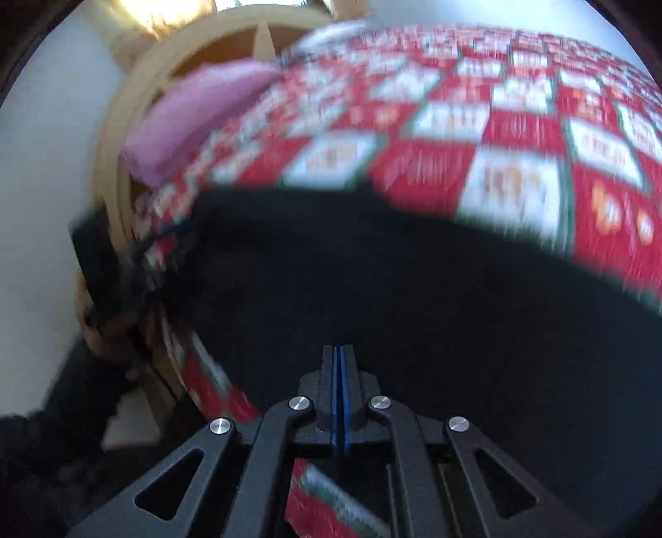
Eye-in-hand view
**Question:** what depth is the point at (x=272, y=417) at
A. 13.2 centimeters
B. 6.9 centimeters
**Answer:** B

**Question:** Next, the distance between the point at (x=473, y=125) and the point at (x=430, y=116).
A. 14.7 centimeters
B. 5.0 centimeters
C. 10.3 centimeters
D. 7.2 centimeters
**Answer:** B

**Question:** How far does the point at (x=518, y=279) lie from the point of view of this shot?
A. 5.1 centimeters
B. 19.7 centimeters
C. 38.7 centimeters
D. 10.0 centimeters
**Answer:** D

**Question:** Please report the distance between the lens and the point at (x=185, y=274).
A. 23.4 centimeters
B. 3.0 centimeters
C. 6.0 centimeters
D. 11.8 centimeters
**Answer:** A

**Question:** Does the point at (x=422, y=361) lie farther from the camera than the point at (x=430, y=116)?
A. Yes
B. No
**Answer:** B

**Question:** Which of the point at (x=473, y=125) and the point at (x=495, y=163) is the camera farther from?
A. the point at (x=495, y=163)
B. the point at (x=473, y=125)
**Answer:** B

